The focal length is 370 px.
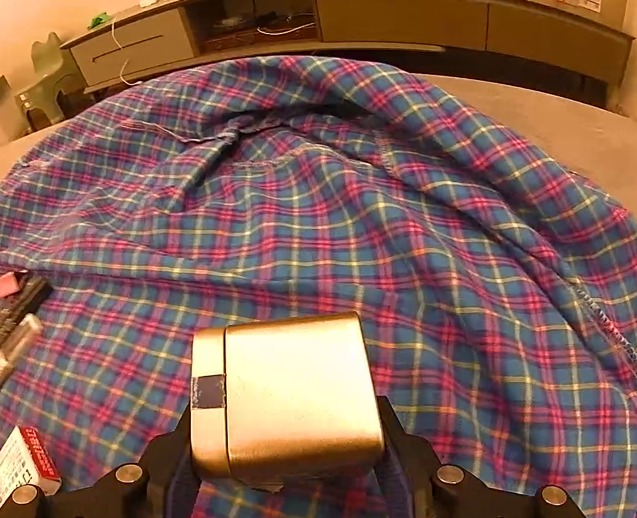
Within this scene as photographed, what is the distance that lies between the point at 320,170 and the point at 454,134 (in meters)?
0.079

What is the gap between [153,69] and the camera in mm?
1298

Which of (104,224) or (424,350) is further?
(104,224)

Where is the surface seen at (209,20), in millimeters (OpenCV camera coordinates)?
(-424, -1021, 1258)

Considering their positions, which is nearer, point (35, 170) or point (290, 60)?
point (290, 60)

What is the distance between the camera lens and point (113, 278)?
0.196 m

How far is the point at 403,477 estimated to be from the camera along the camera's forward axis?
0.074 m

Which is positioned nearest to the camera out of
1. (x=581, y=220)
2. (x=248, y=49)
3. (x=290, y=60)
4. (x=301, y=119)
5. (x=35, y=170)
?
(x=581, y=220)

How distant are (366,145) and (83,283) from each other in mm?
199

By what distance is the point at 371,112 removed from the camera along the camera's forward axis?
8.10 inches

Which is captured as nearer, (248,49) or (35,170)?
(35,170)

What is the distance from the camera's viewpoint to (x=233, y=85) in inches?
9.57

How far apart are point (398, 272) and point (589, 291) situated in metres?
0.101

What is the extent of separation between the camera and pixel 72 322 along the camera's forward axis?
0.183m

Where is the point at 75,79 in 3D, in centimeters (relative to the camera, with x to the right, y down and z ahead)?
(-130.6, -106.8, 155.0)

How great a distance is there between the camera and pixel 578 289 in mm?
146

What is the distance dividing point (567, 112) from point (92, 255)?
41.1 centimetres

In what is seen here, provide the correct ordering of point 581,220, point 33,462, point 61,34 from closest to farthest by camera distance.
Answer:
point 33,462
point 581,220
point 61,34

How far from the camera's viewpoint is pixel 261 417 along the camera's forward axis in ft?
0.290

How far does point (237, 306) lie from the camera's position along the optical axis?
176 mm

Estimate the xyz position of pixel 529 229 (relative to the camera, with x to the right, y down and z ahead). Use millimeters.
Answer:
(105, -18, 163)

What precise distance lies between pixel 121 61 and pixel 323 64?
60.74 inches

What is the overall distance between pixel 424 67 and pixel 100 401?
1400 mm
